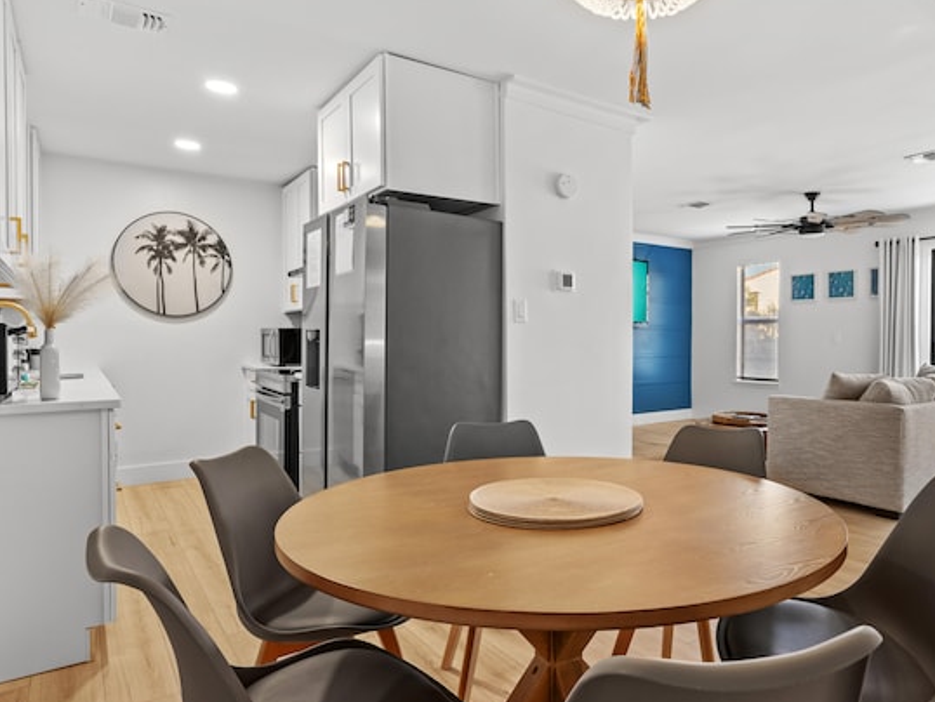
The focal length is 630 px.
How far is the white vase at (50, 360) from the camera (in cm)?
232.0
